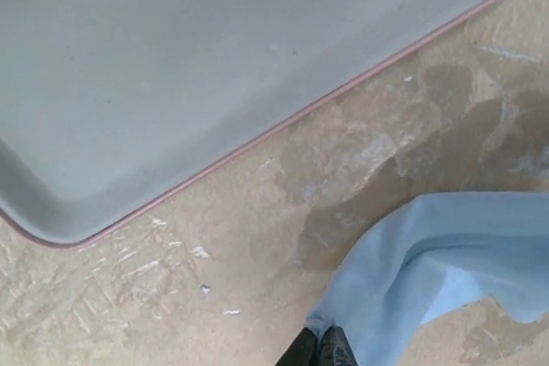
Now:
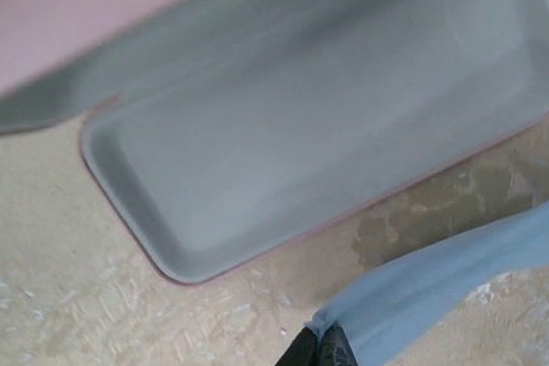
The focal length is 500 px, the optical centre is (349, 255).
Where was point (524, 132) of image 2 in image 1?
[487, 13]
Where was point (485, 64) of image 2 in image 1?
out of view
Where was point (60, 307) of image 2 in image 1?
out of view
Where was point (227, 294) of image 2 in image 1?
[127, 251]
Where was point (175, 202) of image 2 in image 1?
[32, 140]
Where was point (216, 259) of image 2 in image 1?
[100, 209]
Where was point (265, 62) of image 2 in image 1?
out of view
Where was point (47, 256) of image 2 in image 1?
out of view
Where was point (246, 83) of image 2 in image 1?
out of view
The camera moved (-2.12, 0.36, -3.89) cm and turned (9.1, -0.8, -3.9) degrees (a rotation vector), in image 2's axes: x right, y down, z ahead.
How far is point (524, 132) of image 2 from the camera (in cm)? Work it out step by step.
In image 1: (487, 13)
Lens distortion: small
Without the rotation = (487, 13) rotated by (-9.1, 0.8, 3.9) degrees = (499, 113)
Parallax in x = 499 - 524 = -25 px
Pixels from centre = 499 - 349 = 150 px
Depth = (focal length × move right - pixels from centre × move ahead) / parallax = (500 × (-2.12) - 150 × (-3.89)) / (-25) = (-1060 - (-583.5)) / (-25) = -476.5 / (-25) = 19.1 cm
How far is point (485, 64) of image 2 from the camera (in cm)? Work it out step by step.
In image 1: out of view, so can't triangulate
Depth by eye ≈ 17.5 cm
